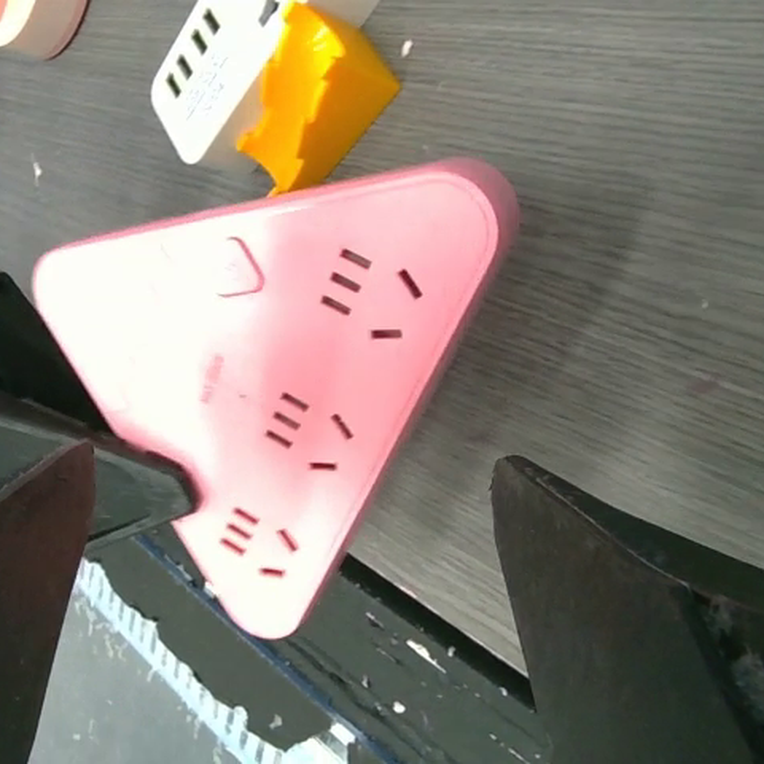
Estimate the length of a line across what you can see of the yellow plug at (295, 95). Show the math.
True size ≈ 4.1 cm
Endpoints: (264, 69), (352, 144)
Size in pixels = √((352 - 264)² + (144 - 69)²) = 116 px
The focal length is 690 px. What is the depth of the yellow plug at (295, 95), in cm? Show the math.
Distance = focal length × true size / size in pixels = 690 × 4.1 / 116 = 24.4 cm
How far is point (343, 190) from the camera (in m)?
0.155
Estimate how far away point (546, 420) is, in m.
0.220
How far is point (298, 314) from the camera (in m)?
0.170
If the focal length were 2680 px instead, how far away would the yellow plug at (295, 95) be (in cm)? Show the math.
Distance = focal length × true size / size in pixels = 2680 × 4.1 / 116 = 94.7 cm
